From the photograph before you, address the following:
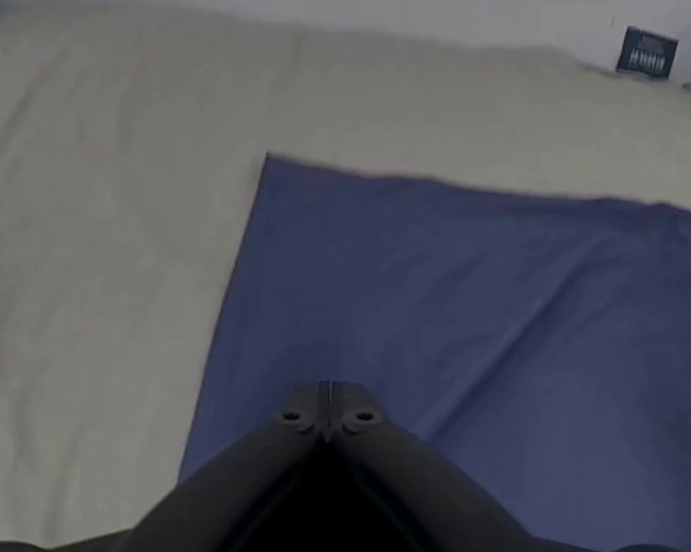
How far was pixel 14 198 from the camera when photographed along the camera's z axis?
39.5 cm

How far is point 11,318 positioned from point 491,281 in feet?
1.297

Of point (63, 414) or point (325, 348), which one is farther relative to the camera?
point (325, 348)

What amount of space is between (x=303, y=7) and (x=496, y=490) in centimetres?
108.4

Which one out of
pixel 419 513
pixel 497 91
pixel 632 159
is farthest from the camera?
pixel 497 91

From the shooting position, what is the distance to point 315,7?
39.50 inches

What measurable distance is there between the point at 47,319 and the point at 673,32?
4.740 ft

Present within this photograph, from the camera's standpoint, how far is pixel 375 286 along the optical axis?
1.265 feet

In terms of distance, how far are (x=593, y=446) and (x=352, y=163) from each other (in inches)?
14.42

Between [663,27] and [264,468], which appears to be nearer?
[264,468]

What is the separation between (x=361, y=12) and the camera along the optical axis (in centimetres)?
100.7

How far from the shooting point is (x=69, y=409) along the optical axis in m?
0.271

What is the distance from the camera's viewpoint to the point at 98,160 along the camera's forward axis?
45.9 cm

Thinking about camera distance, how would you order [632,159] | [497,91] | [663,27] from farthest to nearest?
[663,27]
[497,91]
[632,159]

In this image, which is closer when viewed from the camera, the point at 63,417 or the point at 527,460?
the point at 63,417

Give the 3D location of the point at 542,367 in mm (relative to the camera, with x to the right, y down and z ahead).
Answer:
(150, 75, 346)

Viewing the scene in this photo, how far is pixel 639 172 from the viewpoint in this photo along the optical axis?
22.86 inches

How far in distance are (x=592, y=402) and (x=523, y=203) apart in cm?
24.1

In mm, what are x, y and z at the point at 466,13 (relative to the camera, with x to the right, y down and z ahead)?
(299, -618, 990)

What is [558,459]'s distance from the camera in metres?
0.294

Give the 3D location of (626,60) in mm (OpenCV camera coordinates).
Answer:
(762, -537, 1027)

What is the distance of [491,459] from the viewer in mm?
292

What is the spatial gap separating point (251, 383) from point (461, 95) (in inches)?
23.07
